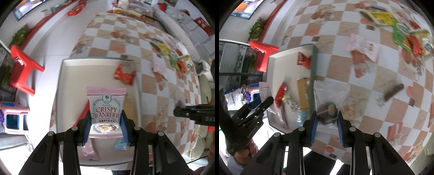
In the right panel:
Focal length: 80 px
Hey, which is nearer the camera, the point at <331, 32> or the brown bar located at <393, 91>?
The brown bar located at <393, 91>.

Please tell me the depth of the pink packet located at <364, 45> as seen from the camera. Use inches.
6.5 inches.

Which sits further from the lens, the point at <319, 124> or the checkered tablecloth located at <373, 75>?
The checkered tablecloth located at <373, 75>.

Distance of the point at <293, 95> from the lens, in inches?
10.0 inches.

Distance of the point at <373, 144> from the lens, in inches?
2.3 inches.

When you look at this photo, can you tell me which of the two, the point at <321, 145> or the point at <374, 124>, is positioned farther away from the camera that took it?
The point at <321, 145>.

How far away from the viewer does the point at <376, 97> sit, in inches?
7.1 inches.

